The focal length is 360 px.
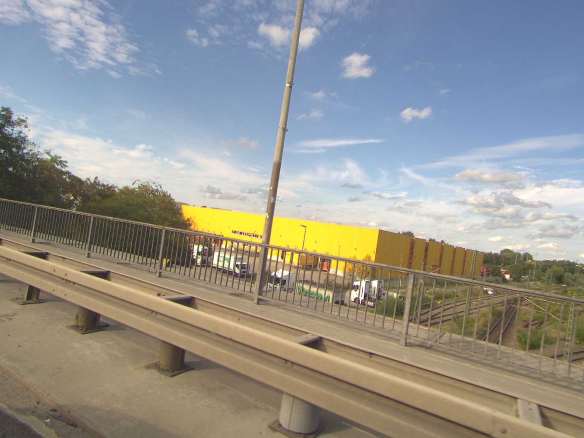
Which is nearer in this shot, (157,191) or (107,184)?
(107,184)

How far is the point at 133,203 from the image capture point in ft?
121

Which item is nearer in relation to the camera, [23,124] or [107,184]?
[23,124]

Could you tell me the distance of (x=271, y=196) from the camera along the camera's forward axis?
641 centimetres

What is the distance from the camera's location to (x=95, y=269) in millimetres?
7236

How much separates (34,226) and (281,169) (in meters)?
7.54

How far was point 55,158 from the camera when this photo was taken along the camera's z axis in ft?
138

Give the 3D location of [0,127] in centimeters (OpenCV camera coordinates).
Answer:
(-2127, -646, 2722)

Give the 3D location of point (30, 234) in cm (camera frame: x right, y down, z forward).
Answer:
(-843, 49, 1191)

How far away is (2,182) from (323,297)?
112 ft

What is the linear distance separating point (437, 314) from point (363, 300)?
12.8m

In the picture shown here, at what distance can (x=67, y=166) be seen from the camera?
141ft

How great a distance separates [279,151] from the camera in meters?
6.41

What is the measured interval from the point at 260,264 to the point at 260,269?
0.08 metres

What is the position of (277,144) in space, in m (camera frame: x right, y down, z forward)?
(-0.25, -1.28, 6.48)

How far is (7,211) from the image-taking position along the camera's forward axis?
10691 millimetres

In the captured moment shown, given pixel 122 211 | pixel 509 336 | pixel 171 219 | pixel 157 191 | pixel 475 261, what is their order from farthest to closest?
pixel 475 261
pixel 509 336
pixel 157 191
pixel 171 219
pixel 122 211

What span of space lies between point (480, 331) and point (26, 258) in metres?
56.1

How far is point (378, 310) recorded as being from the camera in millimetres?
52974

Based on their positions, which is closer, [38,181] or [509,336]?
[38,181]

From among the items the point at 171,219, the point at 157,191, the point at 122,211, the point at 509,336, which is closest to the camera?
the point at 122,211

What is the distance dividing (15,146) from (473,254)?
56428mm

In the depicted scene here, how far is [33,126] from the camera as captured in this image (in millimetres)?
29401
